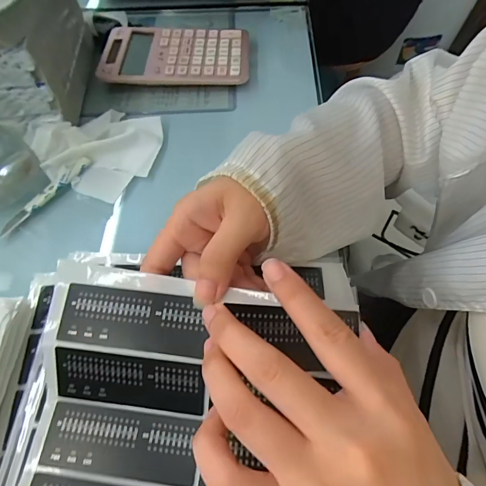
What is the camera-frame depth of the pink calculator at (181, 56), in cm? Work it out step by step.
Edges: (101, 56), (248, 59)
Physical size across the line of sight ≈ 18.2 cm
Size in pixels = sqrt((248 - 101)^2 + (59 - 56)^2) = 147 px
Focal length ≈ 360 px
Depth = focal length * physical size / size in pixels = 360 * 18.2 / 147 = 44.6 cm
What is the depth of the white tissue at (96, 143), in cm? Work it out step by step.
Edges: (24, 138), (163, 138)
Physical size across the line of sight ≈ 14.4 cm
Size in pixels = 163 - 24 = 139 px
Depth = focal length * physical size / size in pixels = 360 * 14.4 / 139 = 37.3 cm
